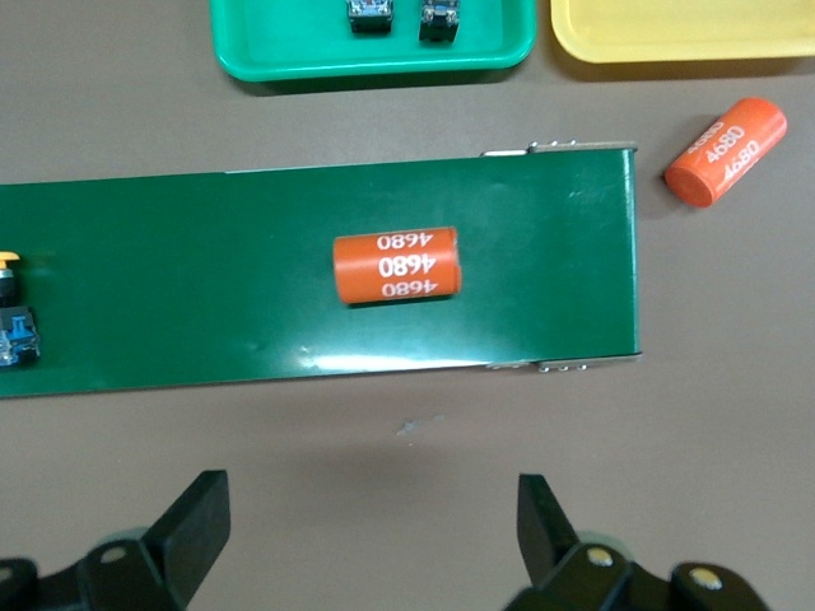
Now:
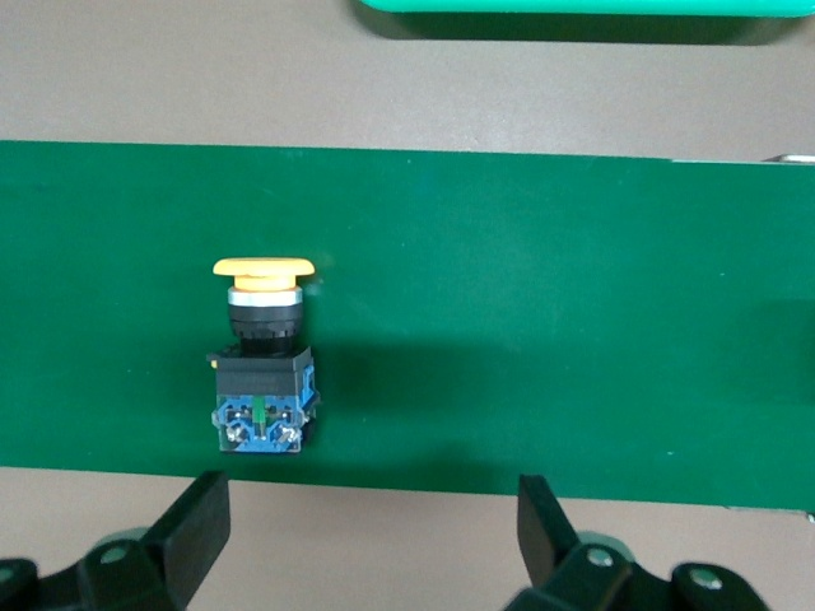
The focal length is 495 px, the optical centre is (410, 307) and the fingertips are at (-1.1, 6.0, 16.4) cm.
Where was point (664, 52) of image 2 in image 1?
[437, 91]
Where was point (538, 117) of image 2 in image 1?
[362, 139]
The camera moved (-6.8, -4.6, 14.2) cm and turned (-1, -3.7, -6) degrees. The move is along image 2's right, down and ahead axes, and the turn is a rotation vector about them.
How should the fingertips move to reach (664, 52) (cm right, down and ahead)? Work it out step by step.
Match in image 1: (437, 91)
Lens distortion: small
Without the rotation = (437, 91) rotated by (1, 3.7, 6) degrees = (493, 85)
Disparity in x = 493 - 664 = -171 px
Pixels from centre = 493 - 410 = 83 px
Depth = (focal length * move right - pixels from centre * move ahead) / disparity = (495 * (-6.8) - 83 * 14.2) / (-171) = (-3366 - 1178.6) / (-171) = -4544.6 / (-171) = 26.6 cm
Right of the camera ≈ 13.8 cm
Down from the camera ≈ -13.9 cm
Offset = (right, down, depth) - fingertips = (13.8, -13.9, 26.6) - (-1.1, 6.0, 16.4) = (14.9, -19.9, 10.2) cm
Would the fingertips close on that exact spot? no
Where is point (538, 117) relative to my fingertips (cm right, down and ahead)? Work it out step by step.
Match in image 1: (362, 139)
Lens distortion: small
Without the rotation = (362, 139) rotated by (1, 3.7, 6) degrees = (412, 127)
Disparity in x = 412 - 538 = -126 px
Pixels from centre = 412 - 410 = 2 px
Depth = (focal length * move right - pixels from centre * move ahead) / disparity = (495 * (-6.8) - 2 * 14.2) / (-126) = (-3366 - 28.4) / (-126) = -3394.4 / (-126) = 26.9 cm
Right of the camera = (x - centre x) * depth / focal length = (538 - 410) * 26.9 / 495 = 7.0 cm
Down from the camera = (y - centre y) * depth / focal length = (117 - 307) * 26.9 / 495 = -10.3 cm
Offset = (right, down, depth) - fingertips = (7.0, -10.3, 26.9) - (-1.1, 6.0, 16.4) = (8.1, -16.3, 10.5) cm
Would the fingertips close on that exact spot? no
